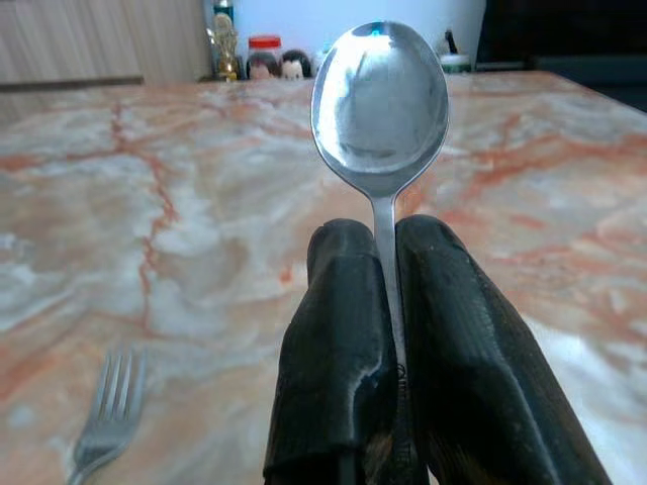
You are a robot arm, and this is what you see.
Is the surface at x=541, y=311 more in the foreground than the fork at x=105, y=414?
nope

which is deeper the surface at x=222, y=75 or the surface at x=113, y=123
Looks like the surface at x=222, y=75.

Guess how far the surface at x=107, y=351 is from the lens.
It's about 8.9 in away.

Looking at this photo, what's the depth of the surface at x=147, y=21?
It's 34.5 in away.

